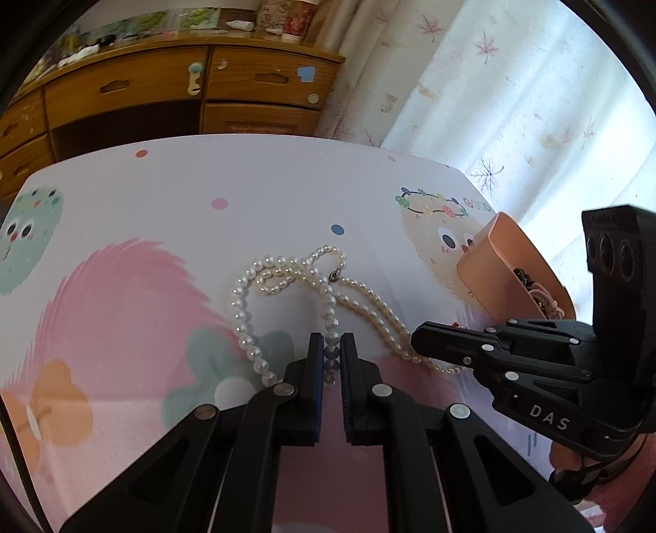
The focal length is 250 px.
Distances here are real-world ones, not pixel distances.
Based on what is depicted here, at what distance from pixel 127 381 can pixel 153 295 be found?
50 mm

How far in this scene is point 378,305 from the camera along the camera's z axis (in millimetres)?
163

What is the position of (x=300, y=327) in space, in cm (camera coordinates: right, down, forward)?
(-1.4, 2.7, 13.8)

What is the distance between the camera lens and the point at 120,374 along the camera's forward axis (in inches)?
3.47

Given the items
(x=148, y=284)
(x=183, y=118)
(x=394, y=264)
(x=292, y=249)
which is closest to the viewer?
(x=148, y=284)

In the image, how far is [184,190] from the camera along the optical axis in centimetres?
16.1

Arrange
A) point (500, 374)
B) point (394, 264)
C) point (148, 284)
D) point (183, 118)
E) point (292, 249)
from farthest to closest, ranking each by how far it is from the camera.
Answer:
point (183, 118), point (394, 264), point (292, 249), point (148, 284), point (500, 374)

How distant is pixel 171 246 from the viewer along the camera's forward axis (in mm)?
135

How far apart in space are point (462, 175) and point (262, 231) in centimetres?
40.0

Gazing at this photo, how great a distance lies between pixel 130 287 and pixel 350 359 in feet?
0.412

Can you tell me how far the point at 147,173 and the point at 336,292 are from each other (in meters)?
0.182

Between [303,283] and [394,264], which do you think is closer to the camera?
[303,283]

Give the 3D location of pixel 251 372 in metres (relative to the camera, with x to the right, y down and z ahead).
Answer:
(-0.038, 0.047, 0.116)

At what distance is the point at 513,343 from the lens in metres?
0.123

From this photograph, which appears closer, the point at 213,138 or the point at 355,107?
the point at 213,138

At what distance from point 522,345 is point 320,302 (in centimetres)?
13.4

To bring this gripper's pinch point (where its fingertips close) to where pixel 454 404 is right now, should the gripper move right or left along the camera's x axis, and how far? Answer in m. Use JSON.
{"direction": "right", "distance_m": 0.042}

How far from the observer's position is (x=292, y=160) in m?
0.221

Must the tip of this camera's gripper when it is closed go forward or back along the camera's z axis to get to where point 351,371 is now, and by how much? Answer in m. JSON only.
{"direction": "back", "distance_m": 0.041}

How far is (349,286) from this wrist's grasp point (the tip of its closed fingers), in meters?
0.048

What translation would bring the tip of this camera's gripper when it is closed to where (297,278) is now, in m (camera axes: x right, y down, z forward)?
(-0.017, -0.035, 0.022)

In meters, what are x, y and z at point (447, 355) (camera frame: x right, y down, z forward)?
(0.067, 0.043, 0.124)

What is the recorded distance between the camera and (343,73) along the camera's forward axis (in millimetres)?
518

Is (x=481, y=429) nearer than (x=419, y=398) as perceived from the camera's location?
Yes

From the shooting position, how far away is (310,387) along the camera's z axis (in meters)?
0.081

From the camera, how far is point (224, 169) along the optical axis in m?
0.186

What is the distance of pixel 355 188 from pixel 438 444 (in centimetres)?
21.7
